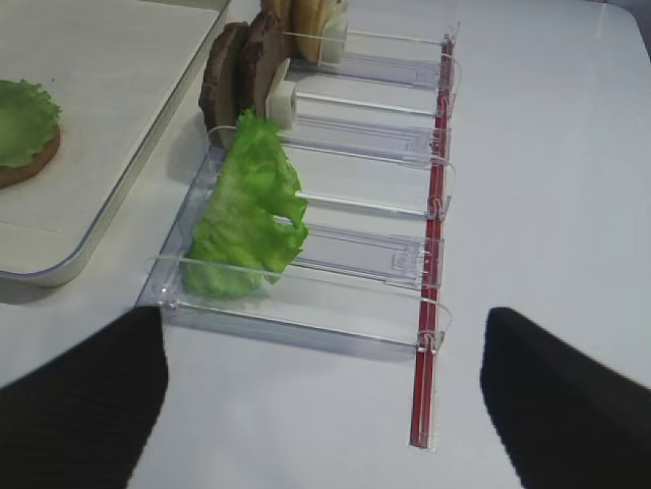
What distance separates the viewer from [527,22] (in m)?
0.53

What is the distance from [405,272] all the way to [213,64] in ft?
0.62

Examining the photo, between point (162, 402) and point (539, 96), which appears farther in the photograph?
point (539, 96)

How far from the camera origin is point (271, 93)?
375 mm

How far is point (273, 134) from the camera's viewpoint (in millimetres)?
276

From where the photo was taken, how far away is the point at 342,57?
468 mm

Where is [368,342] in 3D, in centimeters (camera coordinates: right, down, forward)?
(2.5, 7.1, 30.9)

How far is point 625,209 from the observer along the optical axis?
382 mm

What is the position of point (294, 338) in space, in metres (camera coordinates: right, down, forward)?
(-0.021, 0.068, 0.308)

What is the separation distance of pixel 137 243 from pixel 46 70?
22.5 centimetres

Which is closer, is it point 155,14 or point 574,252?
point 574,252

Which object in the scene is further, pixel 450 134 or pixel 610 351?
pixel 450 134

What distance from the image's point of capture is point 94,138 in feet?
1.32

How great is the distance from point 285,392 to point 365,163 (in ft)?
0.64

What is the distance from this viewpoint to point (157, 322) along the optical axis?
0.379 ft

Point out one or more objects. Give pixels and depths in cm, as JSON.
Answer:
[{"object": "table", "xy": [549, 204], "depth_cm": 38.2}, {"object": "cabbage", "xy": [247, 208], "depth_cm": 29.1}]

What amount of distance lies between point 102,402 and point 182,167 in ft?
1.05

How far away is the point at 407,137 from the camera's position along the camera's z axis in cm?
42.2
